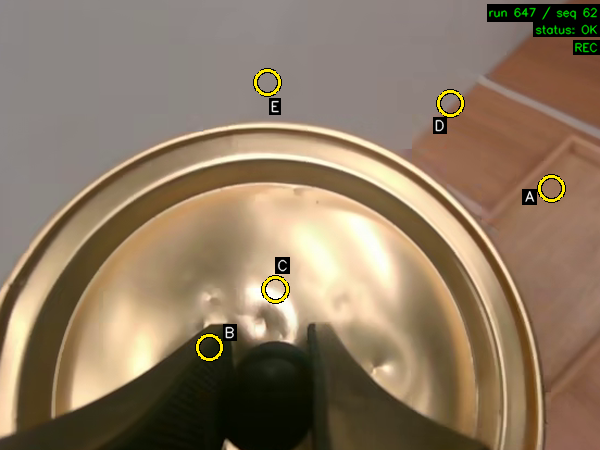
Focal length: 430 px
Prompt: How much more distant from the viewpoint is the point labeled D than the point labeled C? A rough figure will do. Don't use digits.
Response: Thirty-eight centimetres.

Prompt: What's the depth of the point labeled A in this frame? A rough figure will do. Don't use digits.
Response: Fifty-one centimetres.

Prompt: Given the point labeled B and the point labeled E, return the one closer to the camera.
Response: The point labeled B.

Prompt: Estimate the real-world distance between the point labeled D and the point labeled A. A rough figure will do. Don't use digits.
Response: Sixteen centimetres.

